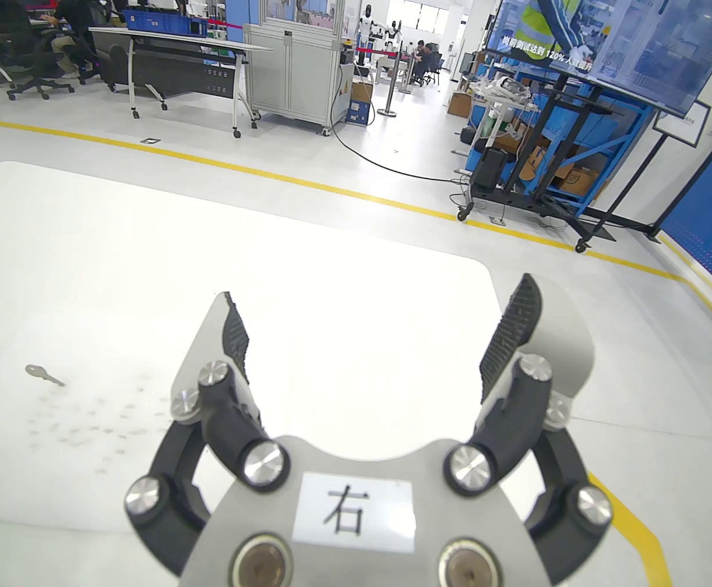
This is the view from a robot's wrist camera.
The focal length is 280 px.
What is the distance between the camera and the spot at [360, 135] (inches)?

118.5 inches

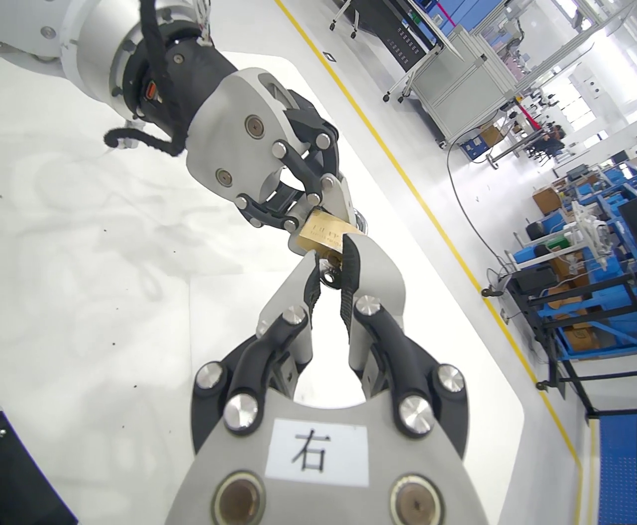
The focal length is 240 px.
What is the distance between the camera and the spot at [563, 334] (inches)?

82.7 inches

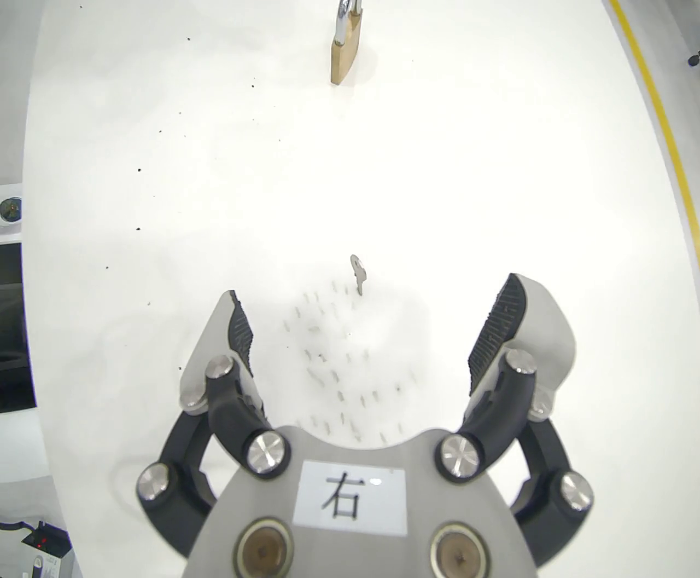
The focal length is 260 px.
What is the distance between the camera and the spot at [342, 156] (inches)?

7.9 inches

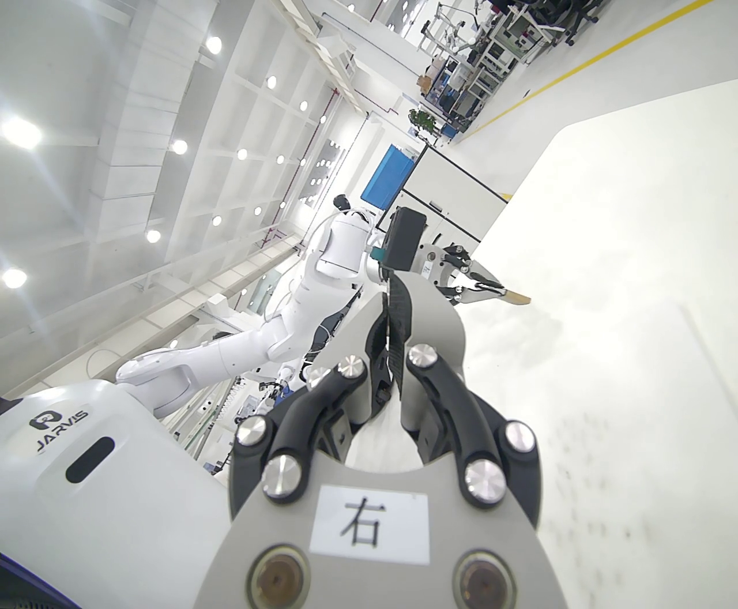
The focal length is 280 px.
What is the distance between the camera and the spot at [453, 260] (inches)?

14.0 inches

